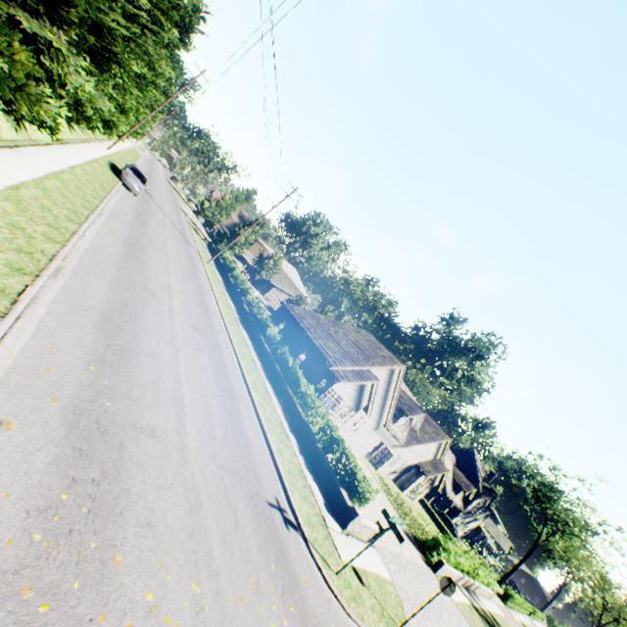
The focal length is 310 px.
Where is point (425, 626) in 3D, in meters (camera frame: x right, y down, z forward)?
(4.46, 12.45, 12.47)

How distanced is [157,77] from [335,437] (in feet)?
84.6

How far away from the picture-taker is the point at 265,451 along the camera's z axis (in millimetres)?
11523

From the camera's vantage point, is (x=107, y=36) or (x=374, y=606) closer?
(x=374, y=606)

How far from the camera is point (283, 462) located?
11.9 metres

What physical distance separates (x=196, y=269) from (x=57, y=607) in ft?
76.7

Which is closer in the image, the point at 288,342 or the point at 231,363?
the point at 231,363

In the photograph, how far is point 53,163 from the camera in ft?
45.9

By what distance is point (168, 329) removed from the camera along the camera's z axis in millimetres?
11945

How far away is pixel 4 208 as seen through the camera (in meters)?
8.23

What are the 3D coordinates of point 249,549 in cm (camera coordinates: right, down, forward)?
(-143, 527, 701)

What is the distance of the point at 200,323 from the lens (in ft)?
51.8

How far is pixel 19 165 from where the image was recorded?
35.6 ft

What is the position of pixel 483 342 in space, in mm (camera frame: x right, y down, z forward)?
(38936, 6620, 71812)

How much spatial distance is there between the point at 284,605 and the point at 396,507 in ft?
70.1

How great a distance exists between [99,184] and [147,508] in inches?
748

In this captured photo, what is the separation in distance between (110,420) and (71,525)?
2238mm

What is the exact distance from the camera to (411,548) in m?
19.8

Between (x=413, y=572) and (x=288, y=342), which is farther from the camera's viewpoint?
(x=288, y=342)

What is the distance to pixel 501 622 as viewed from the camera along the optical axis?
27.5 m

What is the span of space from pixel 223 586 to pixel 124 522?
226 cm

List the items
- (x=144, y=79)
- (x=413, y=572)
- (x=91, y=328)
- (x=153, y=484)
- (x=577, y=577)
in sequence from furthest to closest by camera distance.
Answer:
(x=577, y=577)
(x=144, y=79)
(x=413, y=572)
(x=91, y=328)
(x=153, y=484)

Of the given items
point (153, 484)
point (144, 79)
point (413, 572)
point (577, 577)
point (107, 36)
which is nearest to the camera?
point (153, 484)
